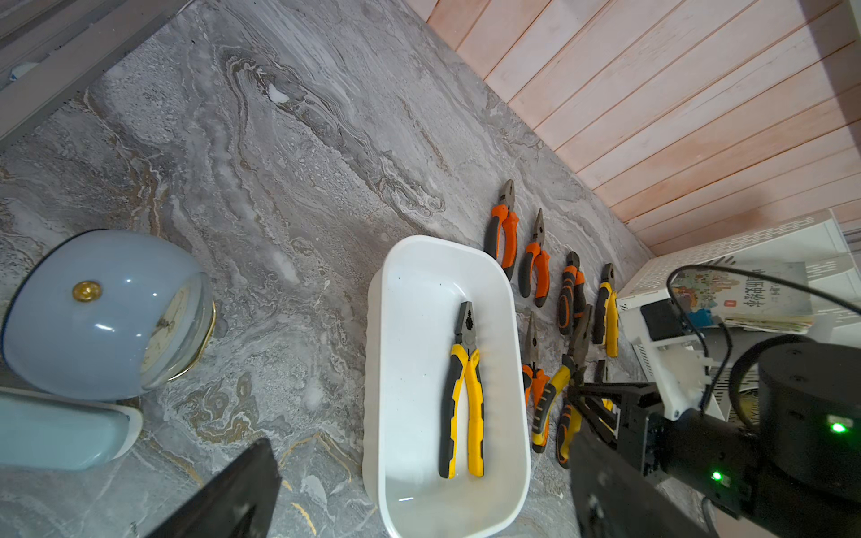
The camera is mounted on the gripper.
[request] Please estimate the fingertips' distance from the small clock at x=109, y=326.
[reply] 0.158 m
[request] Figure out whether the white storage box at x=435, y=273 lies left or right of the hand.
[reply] Right
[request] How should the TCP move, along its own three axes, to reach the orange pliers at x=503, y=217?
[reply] 0.117 m to the right / 0.040 m down / 0.361 m forward
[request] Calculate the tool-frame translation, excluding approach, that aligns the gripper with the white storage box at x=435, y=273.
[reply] 0.014 m to the right / 0.067 m down
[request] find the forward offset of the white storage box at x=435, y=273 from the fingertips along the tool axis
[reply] 0.246 m
